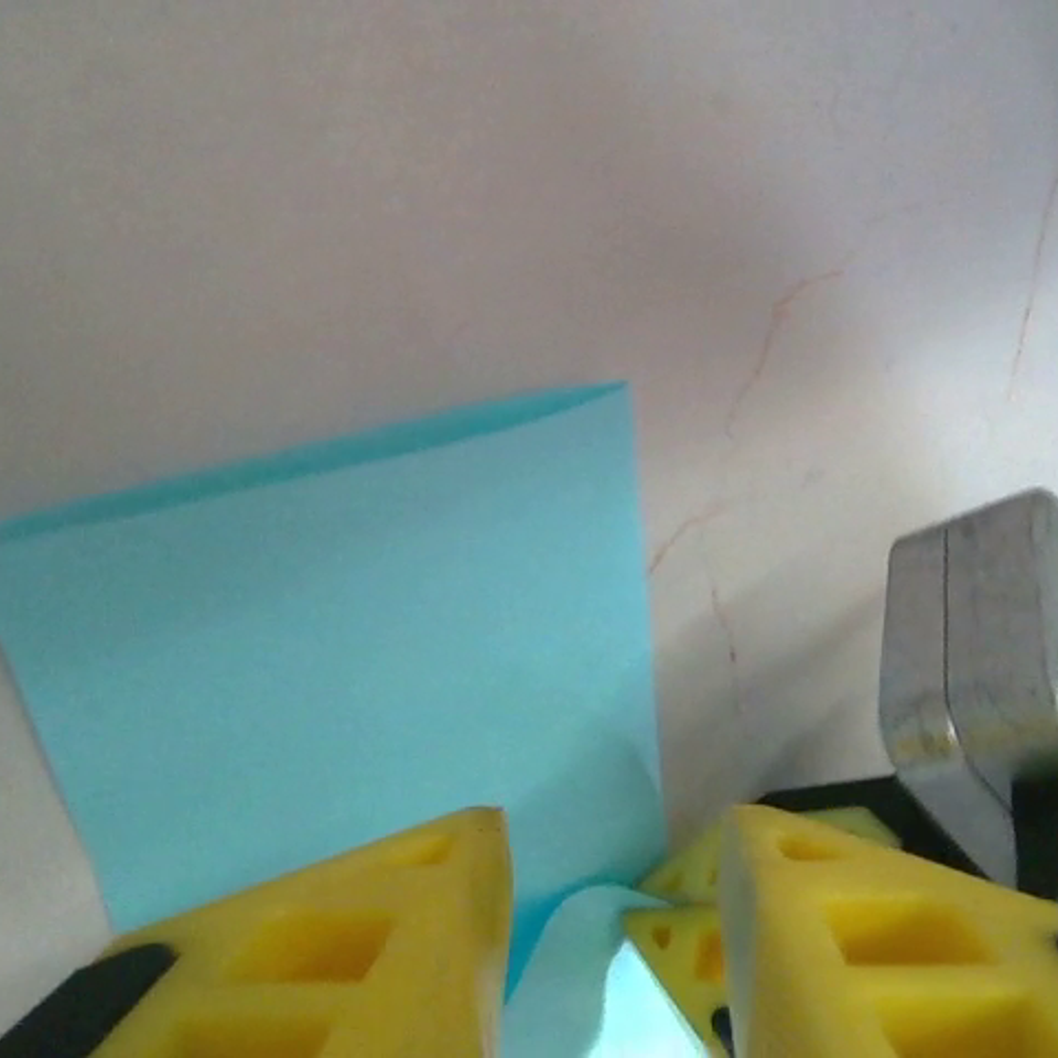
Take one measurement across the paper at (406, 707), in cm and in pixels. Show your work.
Physical span ≈ 10.4 cm
Endpoints: (60, 792), (649, 649)
Span in the image = √((649 − 60)² + (792 − 649)²) = 606 px
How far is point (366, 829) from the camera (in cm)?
14.7
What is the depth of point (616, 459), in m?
0.165
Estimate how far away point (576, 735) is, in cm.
17.2
